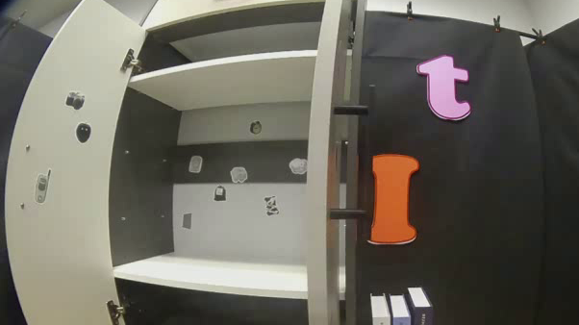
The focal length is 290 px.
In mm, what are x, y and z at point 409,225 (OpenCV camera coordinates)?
(350, 206, 785)

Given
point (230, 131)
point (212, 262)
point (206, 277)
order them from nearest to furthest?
point (206, 277), point (212, 262), point (230, 131)

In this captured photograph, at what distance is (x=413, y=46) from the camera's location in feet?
2.880

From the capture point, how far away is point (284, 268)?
1.842 ft

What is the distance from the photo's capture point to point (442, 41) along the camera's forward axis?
86.0 centimetres

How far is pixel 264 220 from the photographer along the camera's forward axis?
0.754 m

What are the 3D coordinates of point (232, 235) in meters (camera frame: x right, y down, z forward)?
(-0.163, 0.212, 0.766)

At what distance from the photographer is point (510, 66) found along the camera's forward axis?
76.4 cm

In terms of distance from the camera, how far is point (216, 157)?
0.809 meters

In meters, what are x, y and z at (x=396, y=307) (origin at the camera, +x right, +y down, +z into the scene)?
(0.198, 0.314, 0.468)

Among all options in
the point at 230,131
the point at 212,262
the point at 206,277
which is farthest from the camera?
the point at 230,131

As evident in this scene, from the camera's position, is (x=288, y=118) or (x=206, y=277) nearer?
(x=206, y=277)

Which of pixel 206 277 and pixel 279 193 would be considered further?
pixel 279 193

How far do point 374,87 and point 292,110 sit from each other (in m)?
0.290

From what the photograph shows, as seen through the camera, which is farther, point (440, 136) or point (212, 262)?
point (440, 136)

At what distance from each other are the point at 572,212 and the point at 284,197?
839 millimetres

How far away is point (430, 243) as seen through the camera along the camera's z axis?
2.493ft

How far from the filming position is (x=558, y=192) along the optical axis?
588mm

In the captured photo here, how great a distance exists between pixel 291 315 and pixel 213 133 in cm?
61.9

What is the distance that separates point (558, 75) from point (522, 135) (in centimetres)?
31.2

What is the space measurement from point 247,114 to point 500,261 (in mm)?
914

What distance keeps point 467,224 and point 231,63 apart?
32.03 inches

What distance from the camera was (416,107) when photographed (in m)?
0.844
